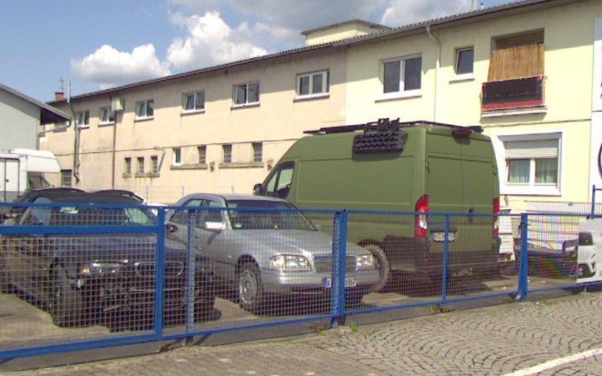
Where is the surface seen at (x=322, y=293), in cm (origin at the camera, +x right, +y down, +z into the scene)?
(25, 118, 814)

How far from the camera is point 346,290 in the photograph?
7746mm

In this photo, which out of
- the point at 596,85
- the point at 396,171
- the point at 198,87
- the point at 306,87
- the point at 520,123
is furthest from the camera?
the point at 198,87

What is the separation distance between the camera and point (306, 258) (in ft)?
24.0

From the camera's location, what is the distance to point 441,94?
23.8 meters

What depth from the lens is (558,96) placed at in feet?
68.3

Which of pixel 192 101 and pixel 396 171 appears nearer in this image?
pixel 396 171

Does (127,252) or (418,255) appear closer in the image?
(127,252)

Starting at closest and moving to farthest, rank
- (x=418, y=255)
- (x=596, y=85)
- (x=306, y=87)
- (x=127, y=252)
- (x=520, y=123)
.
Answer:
1. (x=127, y=252)
2. (x=418, y=255)
3. (x=596, y=85)
4. (x=520, y=123)
5. (x=306, y=87)

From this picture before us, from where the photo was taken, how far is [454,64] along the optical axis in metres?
23.5

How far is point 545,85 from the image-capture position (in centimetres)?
2091

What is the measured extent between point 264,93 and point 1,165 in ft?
36.6

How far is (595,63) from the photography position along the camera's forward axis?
65.8 feet

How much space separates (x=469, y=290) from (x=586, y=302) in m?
1.70

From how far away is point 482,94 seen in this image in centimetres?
2261

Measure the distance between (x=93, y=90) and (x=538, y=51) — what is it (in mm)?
27463

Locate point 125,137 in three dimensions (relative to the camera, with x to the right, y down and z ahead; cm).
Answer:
(-995, -274, 3920)

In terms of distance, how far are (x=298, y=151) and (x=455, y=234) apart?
323cm

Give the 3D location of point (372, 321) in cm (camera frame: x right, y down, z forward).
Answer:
(82, 148, 810)

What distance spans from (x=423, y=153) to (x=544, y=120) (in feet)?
39.8

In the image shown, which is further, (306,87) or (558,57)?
(306,87)

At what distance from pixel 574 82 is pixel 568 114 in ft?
2.89

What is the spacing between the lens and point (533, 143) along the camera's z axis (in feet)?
70.6
